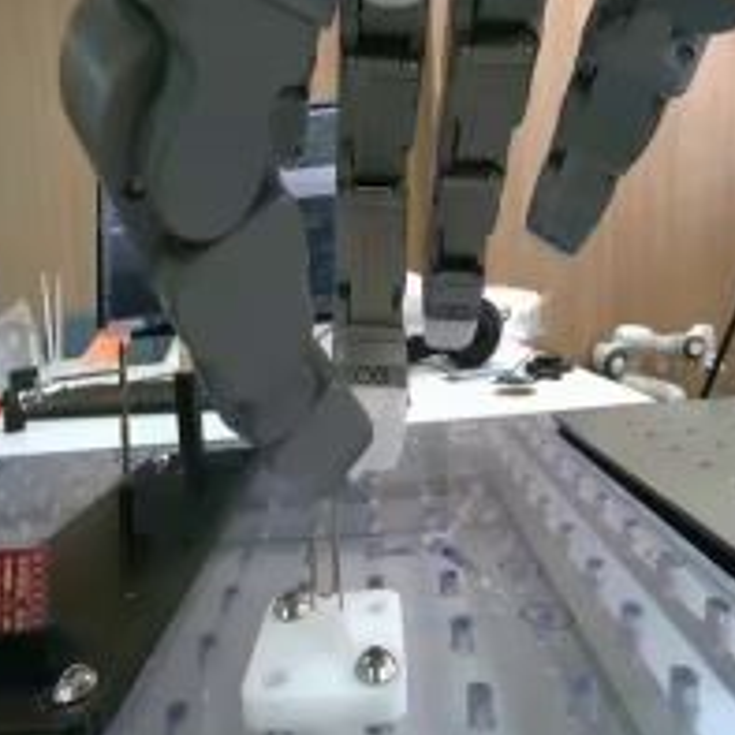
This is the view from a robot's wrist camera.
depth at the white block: 0.121 m
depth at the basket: can't see any basket
